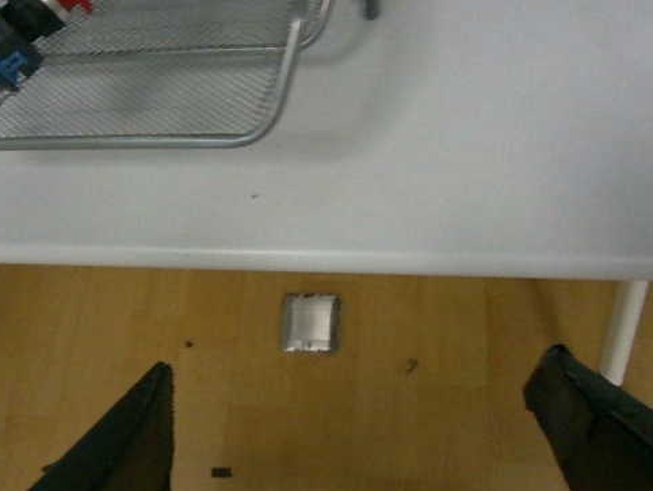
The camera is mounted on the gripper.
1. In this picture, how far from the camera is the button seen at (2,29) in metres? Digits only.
0.264
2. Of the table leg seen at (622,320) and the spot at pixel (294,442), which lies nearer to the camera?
table leg seen at (622,320)
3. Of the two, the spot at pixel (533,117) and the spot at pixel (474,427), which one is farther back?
spot at pixel (474,427)
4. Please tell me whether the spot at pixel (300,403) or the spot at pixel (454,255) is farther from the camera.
spot at pixel (300,403)
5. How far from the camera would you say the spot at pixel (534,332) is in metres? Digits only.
1.069
